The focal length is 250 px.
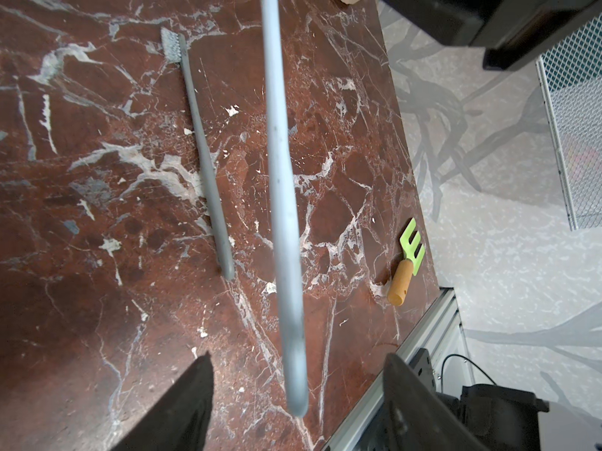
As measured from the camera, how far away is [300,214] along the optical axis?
0.272 metres

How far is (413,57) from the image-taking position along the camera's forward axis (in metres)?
0.557

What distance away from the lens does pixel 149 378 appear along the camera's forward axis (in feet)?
0.512

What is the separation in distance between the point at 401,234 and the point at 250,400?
34.0 cm

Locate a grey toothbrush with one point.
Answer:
[281,195]

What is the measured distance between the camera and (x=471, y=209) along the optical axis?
53.7 cm

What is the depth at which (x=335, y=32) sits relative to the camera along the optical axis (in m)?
0.384

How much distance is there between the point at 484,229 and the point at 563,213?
0.116 m

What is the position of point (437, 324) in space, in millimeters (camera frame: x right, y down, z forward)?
(259, 176, 486)

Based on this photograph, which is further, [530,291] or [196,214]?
[530,291]

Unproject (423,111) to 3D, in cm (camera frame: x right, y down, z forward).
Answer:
(26.9, -23.7, 56.3)

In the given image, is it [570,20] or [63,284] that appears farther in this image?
[63,284]

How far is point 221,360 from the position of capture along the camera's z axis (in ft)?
0.621

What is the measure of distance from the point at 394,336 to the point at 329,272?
6.48 inches

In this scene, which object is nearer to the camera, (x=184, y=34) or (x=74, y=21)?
(x=74, y=21)

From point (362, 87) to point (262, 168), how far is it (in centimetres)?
27.5

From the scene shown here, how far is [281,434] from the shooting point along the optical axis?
0.217m

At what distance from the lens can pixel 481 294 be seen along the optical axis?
55.2cm

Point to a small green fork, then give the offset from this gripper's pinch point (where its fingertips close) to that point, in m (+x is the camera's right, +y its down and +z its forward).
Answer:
(408, 258), offset (0.181, 0.001, 0.333)
